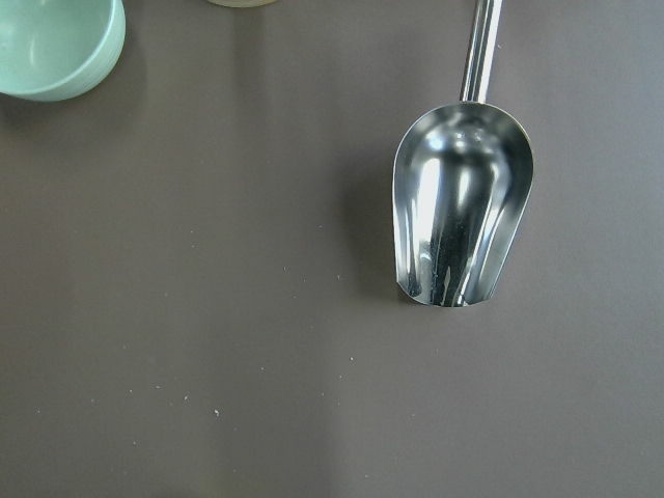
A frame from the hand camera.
Camera distance of pixel (20, 26)? Use centimeters. Roughly is fine. It's about 40 cm away.
What's the depth to pixel (83, 425)? Use centimeters. Roughly is fine. Roughly 38 cm.
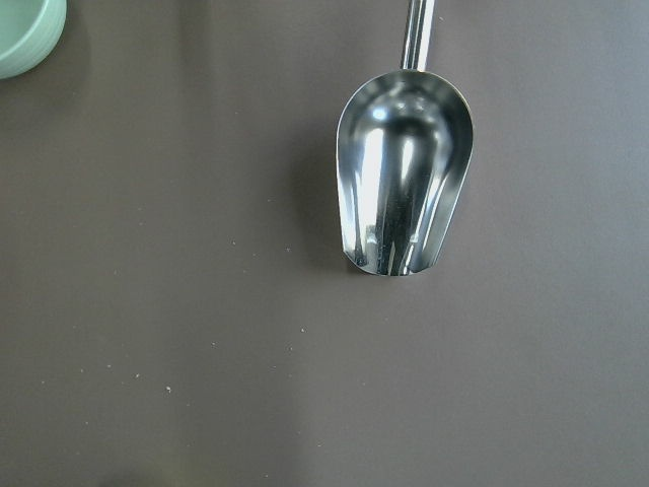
Camera distance of pixel (152, 28)? Use centimeters. Roughly is fine. It's about 39 cm away.
What's the depth to pixel (65, 69)? Use centimeters. Roughly is fine. Roughly 39 cm.
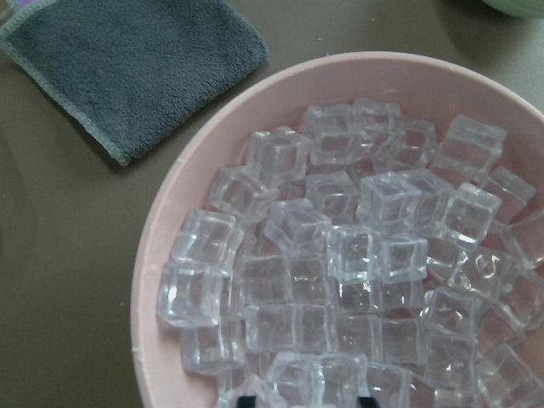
Camera distance of pixel (267, 136)? Use centimeters. Roughly is fine. It's about 18 cm away.
What's the depth to pixel (268, 96)? Use centimeters. Roughly is fine. Roughly 16 cm.
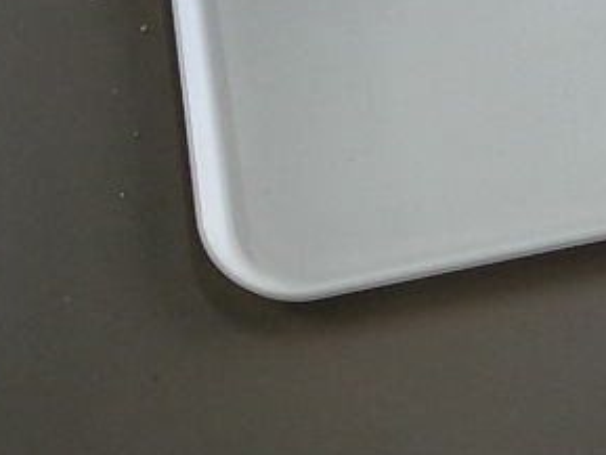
Camera distance of pixel (433, 372)? Use centimeters. Roughly is fine. It's about 31 cm away.
What's the depth to pixel (66, 126)? Use centimeters. Roughly is fine. Roughly 37 cm.
